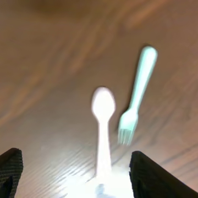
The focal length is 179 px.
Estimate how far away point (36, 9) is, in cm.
28.0
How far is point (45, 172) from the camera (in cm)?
30.5
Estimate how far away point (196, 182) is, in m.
0.304
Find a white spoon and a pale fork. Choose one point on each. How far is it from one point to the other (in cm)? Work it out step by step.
White spoon: at (103, 126), depth ≈ 29.6 cm
Pale fork: at (136, 94), depth ≈ 28.6 cm
Gap across the image ≈ 7.5 cm
Depth gap = 29.6 − 28.6 = 1.0 cm
Distance = √(gap across the image² + depth gap²) = √(7.5² + 1.0²) = 7.6 cm
